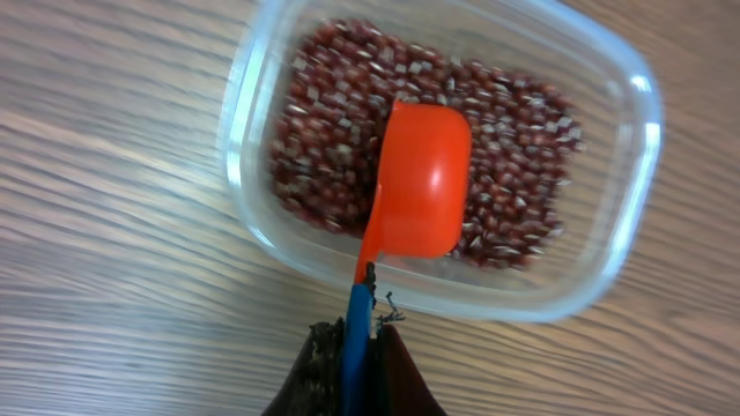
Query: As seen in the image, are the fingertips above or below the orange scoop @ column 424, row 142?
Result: below
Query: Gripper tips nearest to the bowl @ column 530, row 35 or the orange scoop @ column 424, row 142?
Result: the orange scoop
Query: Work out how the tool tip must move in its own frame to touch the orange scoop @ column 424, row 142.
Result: 2.1 cm to the right, 3.4 cm up, 6.6 cm forward
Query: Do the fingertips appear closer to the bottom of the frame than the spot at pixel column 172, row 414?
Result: no
